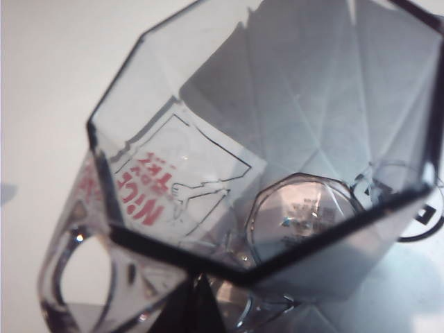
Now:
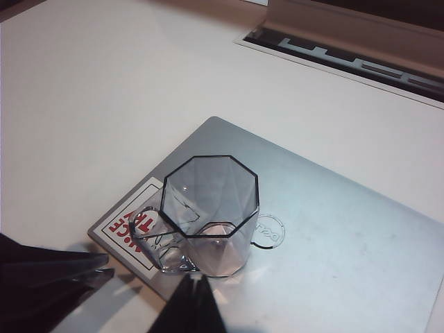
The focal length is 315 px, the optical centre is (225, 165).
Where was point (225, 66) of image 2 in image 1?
out of view
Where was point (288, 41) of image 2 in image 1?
out of view
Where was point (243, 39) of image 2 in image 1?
out of view
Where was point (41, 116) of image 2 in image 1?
[59, 40]
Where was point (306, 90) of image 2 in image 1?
out of view
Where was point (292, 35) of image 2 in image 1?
out of view
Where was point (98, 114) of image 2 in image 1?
[120, 24]
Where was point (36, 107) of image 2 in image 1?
[56, 31]
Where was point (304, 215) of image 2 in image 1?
out of view
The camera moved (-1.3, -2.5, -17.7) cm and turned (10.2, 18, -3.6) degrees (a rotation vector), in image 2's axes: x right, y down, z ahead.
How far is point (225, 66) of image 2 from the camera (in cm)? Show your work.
Same point in image 1: out of view, so can't triangulate
Depth by eye ≈ 56.3 cm
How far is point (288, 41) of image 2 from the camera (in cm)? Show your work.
Same point in image 1: out of view, so can't triangulate
Depth by eye ≈ 60.3 cm
